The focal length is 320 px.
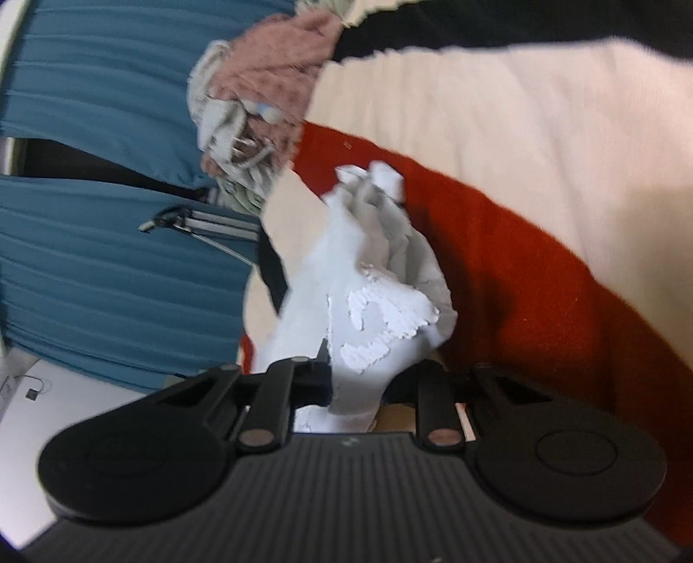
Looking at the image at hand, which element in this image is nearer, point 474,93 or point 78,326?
point 474,93

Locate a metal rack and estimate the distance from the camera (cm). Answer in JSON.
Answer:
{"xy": [195, 225], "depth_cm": 138.1}

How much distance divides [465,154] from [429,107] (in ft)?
0.239

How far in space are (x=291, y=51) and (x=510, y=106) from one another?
95.4cm

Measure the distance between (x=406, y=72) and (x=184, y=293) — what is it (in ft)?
6.081

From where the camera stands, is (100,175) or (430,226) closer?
(430,226)

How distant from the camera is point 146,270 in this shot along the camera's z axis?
5.345 feet

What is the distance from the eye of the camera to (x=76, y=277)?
1466 mm

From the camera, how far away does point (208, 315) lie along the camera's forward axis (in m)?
1.851

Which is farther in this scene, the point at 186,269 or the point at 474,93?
the point at 186,269

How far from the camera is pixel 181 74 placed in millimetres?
1174

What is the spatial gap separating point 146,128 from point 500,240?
67.89 inches

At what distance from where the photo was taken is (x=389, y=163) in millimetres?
267

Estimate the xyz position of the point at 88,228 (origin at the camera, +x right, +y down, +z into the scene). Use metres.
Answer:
(-1.539, -0.255, 1.400)

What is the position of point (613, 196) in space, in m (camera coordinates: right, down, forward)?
(0.114, -0.033, 0.103)

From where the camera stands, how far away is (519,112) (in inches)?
6.28

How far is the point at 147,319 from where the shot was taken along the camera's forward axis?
173.2cm

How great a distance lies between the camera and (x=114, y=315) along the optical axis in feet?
5.393
